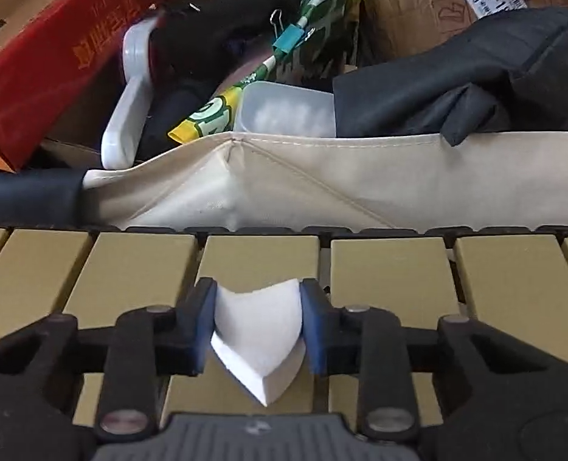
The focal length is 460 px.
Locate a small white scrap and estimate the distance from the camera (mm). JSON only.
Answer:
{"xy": [257, 334], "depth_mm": 138}

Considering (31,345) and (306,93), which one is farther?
(306,93)

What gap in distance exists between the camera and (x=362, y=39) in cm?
37.7

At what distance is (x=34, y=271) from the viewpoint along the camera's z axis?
0.21 meters

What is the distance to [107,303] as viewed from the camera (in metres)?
0.20

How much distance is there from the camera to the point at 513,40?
0.669 ft

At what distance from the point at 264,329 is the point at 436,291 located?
3.38 inches

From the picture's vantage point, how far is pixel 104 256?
0.710 ft

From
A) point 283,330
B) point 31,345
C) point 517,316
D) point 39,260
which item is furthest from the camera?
point 39,260

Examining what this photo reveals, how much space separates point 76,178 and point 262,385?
181mm

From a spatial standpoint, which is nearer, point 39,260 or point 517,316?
point 517,316

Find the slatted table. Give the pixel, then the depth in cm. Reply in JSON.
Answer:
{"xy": [505, 288], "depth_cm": 18.4}

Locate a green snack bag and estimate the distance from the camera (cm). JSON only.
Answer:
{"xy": [311, 15], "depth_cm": 29.9}

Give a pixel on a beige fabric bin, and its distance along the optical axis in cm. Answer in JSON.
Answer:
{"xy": [323, 179], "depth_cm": 23.2}

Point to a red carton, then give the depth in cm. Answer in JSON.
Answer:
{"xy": [67, 27], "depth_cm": 26.1}

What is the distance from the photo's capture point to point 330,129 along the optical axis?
0.24 metres

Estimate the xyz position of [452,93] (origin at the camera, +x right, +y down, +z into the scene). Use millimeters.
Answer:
(82, -64, 202)

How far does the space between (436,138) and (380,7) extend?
0.587ft

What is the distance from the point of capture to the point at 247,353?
134 millimetres

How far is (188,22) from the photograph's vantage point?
0.30m

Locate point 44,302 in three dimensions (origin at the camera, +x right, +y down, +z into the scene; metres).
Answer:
(-0.114, 0.037, 0.196)

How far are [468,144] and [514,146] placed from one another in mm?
27
